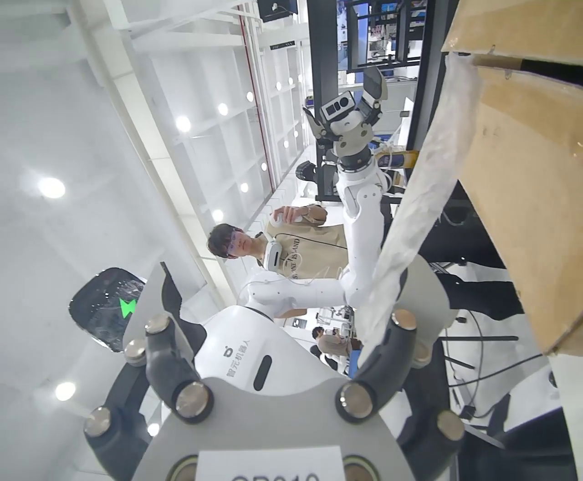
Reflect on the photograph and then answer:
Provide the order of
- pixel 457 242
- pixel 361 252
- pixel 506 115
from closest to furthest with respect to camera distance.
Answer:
pixel 506 115, pixel 361 252, pixel 457 242

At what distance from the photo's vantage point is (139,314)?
0.085 meters

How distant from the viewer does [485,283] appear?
2.683ft

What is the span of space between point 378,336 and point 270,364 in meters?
0.414

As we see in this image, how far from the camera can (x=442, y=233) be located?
0.845 m

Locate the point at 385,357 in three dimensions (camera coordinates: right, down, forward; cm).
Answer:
(3.0, 3.4, 6.4)

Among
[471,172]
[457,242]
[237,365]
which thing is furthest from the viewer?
[457,242]

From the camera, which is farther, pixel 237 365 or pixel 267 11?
pixel 267 11

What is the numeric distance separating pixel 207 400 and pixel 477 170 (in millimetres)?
257

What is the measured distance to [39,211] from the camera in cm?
228.2

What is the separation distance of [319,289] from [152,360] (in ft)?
2.043

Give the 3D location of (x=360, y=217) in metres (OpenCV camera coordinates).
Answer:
(0.178, -0.054, 0.515)

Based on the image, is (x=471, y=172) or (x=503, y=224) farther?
(x=471, y=172)

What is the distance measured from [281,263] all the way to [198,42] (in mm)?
4291

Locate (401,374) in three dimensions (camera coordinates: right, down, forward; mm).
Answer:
(34, 38, 62)

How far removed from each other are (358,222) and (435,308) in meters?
0.473

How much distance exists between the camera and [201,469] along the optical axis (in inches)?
1.81

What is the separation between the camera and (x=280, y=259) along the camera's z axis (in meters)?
1.028

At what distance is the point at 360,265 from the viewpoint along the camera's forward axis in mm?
593

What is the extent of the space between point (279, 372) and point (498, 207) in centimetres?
41.9

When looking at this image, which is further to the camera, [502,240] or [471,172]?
[471,172]

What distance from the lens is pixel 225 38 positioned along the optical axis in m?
3.679

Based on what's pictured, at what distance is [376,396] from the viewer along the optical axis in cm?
5.7
